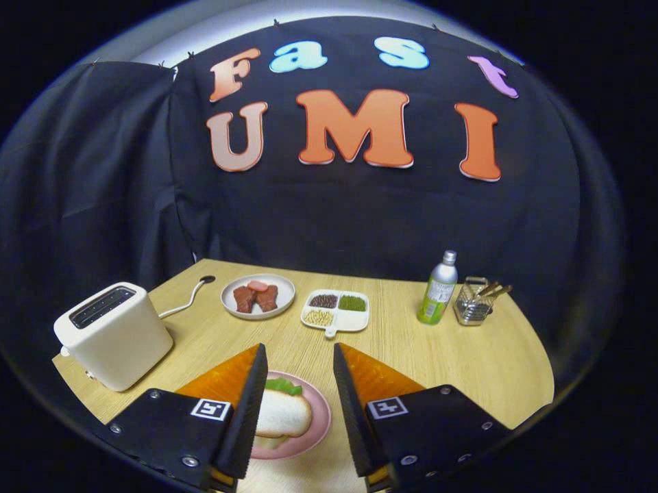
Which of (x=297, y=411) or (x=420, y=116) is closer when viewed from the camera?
(x=297, y=411)

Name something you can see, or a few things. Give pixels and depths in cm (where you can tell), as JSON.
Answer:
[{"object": "white toaster", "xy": [113, 334]}, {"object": "green-and-silver bottle", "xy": [439, 287], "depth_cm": 44.2}, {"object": "white round plate", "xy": [229, 300], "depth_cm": 56.1}, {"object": "pink plate", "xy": [314, 430]}, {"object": "white divided tray", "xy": [336, 322], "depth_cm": 49.0}, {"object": "leafy greens", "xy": [284, 386], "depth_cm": 28.7}]

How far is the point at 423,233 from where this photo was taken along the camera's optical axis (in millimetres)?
690

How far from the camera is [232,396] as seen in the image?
0.228 ft

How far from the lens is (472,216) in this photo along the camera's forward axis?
0.622m

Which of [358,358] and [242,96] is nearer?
[358,358]

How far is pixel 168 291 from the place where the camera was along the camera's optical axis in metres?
0.581

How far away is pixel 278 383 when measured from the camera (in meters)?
0.294

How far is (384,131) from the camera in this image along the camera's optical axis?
59.9cm

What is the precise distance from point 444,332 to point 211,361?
0.522 meters

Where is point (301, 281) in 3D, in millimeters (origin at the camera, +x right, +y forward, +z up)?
(-88, 710, -130)

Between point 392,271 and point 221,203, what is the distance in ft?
2.563

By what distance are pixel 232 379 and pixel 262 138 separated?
2.793 ft

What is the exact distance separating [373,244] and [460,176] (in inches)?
15.71

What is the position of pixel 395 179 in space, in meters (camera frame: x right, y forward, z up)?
(0.210, 0.653, 0.240)

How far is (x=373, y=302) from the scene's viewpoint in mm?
594

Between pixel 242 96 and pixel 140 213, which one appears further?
pixel 140 213

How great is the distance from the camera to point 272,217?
2.761 feet
